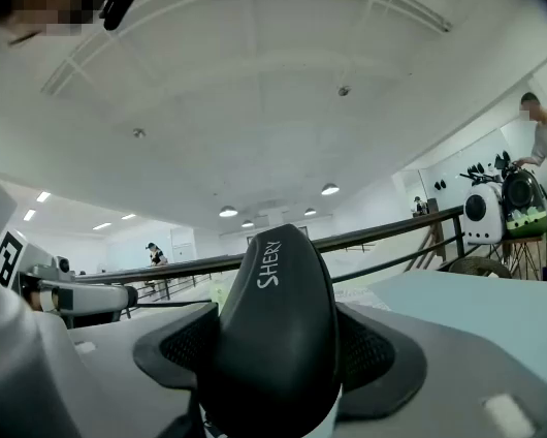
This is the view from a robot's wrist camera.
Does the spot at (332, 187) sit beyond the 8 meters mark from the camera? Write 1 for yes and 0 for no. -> 0
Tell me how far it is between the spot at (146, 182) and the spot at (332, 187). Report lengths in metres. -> 4.98
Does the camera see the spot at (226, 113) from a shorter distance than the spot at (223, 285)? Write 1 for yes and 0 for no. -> 0
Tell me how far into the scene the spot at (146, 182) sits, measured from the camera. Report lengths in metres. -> 3.13
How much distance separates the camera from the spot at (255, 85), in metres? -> 2.18
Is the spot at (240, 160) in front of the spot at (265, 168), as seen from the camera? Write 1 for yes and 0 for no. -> 1
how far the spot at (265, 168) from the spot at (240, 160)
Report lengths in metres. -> 0.93
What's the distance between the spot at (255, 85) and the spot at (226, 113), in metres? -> 0.76
